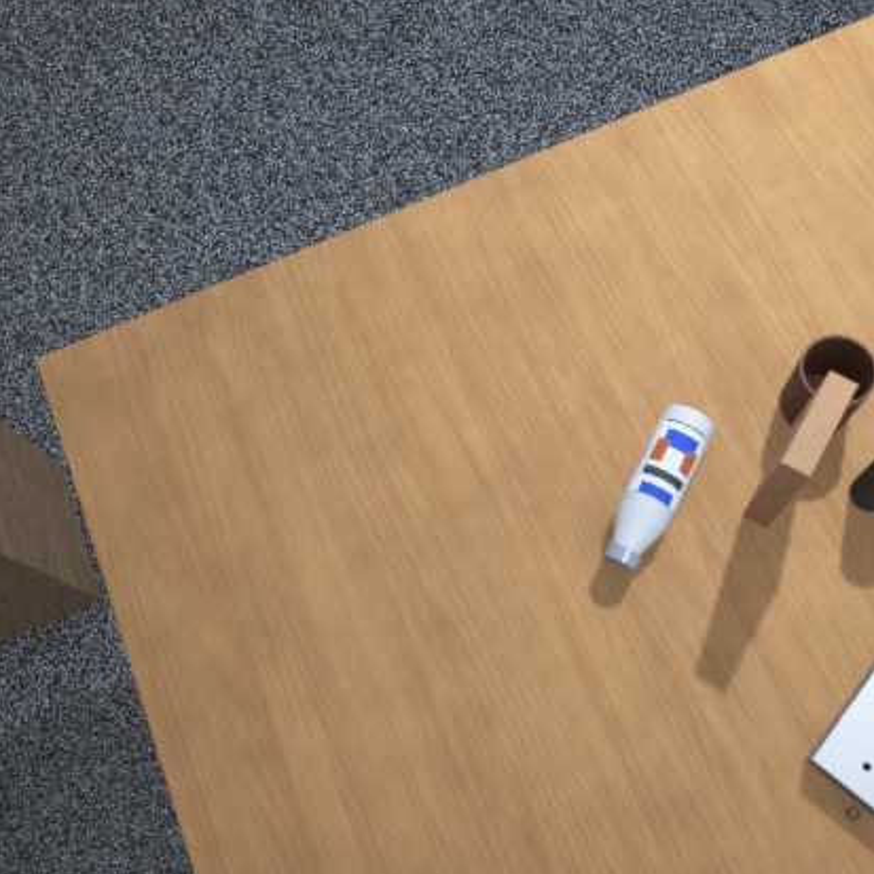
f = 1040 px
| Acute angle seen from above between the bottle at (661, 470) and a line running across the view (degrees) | 61° |
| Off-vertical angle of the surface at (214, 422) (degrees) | 90° |
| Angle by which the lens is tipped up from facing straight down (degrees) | 20° |
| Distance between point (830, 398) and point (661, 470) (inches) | 6 in |
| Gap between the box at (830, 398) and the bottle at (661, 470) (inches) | 2 in |
